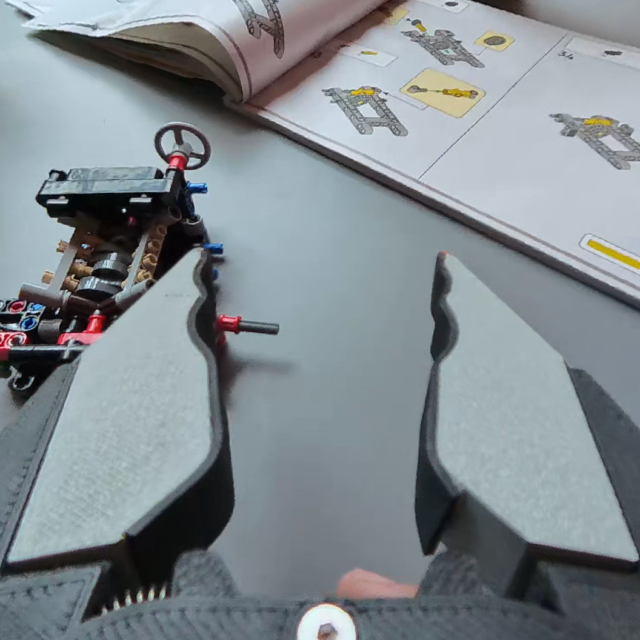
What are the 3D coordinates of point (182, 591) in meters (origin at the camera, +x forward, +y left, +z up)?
(0.058, 0.016, -0.031)

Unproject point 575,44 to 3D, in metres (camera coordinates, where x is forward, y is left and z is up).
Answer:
(0.309, -0.167, 0.181)

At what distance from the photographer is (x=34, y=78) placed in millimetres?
324

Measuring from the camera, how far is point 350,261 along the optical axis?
0.226 metres

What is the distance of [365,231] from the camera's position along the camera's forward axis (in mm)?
235

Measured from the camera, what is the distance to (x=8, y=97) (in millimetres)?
312

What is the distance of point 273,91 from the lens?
0.298m

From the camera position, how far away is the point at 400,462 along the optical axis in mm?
174

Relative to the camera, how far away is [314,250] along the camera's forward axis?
23.0 cm

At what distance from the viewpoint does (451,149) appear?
0.258 metres

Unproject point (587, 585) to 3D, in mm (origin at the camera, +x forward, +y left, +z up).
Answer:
(59, -32, -31)

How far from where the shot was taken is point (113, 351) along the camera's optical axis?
0.311 ft
